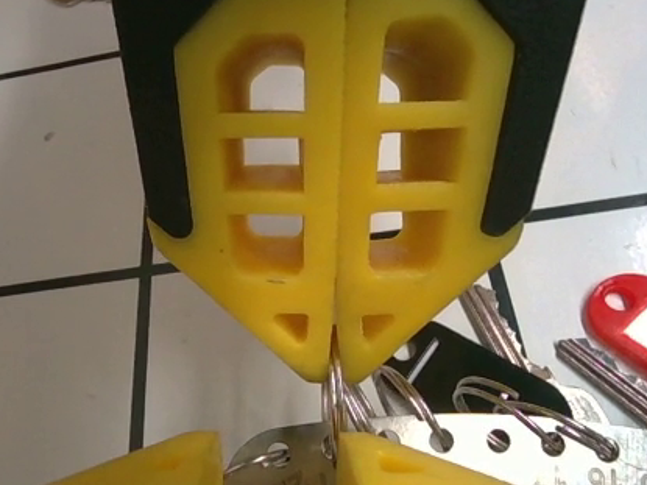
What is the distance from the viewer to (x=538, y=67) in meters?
0.074

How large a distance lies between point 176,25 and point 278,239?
36 millimetres

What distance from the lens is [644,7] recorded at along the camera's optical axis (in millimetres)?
212

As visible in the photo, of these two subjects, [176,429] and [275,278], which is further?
[176,429]

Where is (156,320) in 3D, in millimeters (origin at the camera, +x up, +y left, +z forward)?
(-23, 48, 176)

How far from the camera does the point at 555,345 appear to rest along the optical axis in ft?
0.523

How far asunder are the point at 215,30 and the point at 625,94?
16.5 cm

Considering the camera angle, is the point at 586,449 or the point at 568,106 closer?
the point at 586,449

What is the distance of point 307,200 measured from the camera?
0.267 feet

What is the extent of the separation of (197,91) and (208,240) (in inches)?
0.83

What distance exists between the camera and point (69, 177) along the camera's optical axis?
20.7cm

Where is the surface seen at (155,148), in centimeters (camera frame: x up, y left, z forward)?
(1.2, 2.1, 7.6)

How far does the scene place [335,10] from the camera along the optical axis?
2.70 inches

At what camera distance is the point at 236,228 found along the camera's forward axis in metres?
0.086

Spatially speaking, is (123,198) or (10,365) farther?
(123,198)

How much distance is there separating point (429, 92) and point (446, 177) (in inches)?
0.47

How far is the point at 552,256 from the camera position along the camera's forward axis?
171 millimetres
